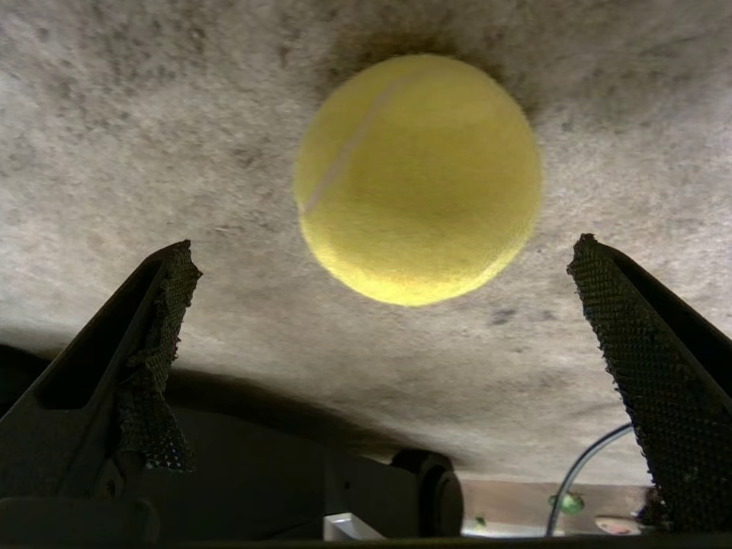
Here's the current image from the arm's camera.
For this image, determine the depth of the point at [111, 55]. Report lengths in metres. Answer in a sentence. The camera is separated from the point at [111, 55] by 0.145 metres.
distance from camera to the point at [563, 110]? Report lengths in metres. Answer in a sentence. The estimated depth of the point at [563, 110] from the camera is 0.147 metres.
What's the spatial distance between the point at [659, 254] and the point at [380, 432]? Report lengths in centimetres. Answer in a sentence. Measured point to point, the point at [659, 254] and the point at [380, 432] are 43.7 centimetres apart.
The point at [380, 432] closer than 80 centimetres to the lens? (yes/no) yes
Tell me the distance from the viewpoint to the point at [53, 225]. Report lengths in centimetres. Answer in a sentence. The camera is separated from the point at [53, 225] by 24.1 centimetres.
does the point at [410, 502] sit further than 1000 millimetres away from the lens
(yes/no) no
